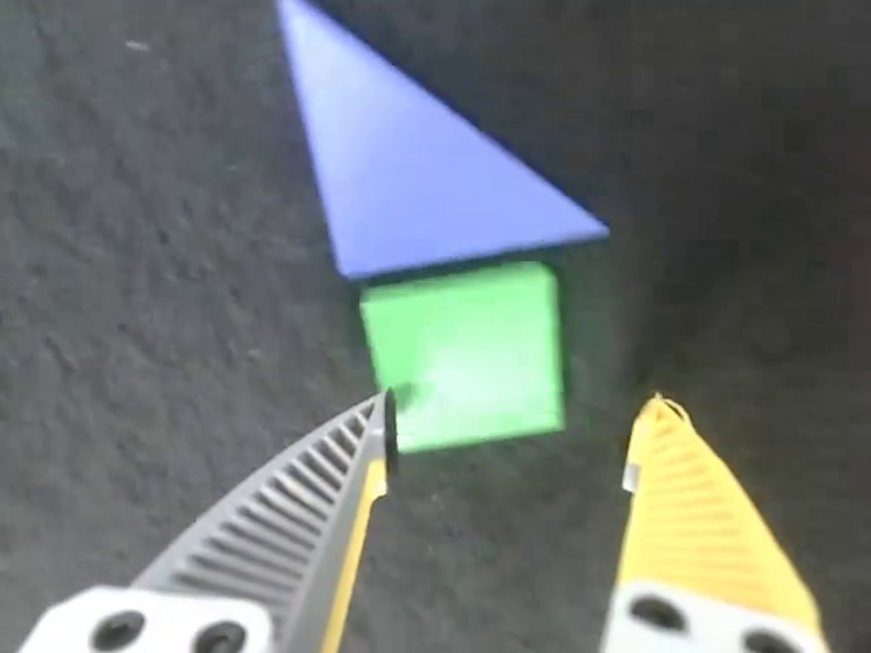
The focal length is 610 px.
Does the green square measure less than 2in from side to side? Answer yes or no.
Yes
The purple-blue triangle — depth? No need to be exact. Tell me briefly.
Close to 4in.
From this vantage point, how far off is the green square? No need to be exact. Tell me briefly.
It's 5in away.
